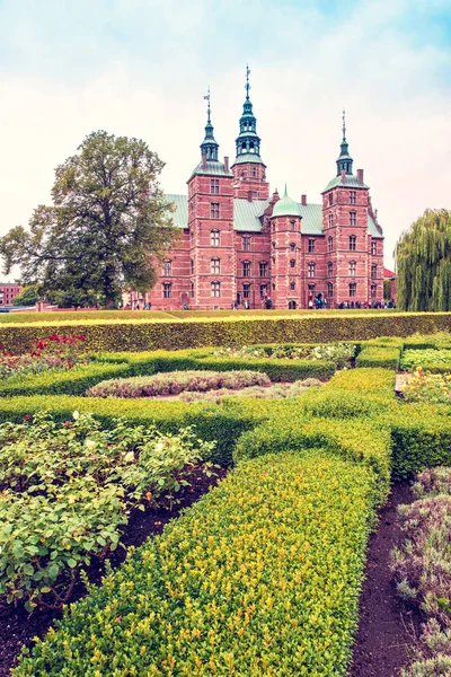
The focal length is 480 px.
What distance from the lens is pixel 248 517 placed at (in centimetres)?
315

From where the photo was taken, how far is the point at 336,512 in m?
3.19

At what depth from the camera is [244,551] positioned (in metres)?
2.72

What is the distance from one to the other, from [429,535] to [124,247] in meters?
25.3

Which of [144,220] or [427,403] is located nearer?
[427,403]

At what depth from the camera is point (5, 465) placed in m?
4.73

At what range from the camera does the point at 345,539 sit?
2.91 meters

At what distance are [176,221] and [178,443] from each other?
4223 cm

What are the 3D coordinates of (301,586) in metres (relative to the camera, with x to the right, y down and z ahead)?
(0.39, 1.26, 2.45)

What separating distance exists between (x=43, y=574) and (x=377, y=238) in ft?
179

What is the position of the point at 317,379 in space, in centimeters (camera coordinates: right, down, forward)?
(189, 85, 989)

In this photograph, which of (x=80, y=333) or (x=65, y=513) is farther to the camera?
(x=80, y=333)

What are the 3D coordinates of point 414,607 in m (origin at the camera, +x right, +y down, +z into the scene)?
(1.22, 1.73, 3.09)

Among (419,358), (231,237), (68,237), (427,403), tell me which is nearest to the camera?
(427,403)

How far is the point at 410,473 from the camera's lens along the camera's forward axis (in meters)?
5.15

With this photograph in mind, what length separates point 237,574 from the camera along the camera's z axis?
250 cm

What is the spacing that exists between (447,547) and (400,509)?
0.81m

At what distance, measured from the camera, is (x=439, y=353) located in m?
12.3

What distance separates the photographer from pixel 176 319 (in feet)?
50.4

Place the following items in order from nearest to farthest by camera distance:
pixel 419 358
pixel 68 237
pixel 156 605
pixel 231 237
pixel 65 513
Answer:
pixel 156 605 → pixel 65 513 → pixel 419 358 → pixel 68 237 → pixel 231 237

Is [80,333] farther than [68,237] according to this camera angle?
No

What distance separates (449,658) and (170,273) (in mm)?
42427

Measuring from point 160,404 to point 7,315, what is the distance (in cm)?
1744
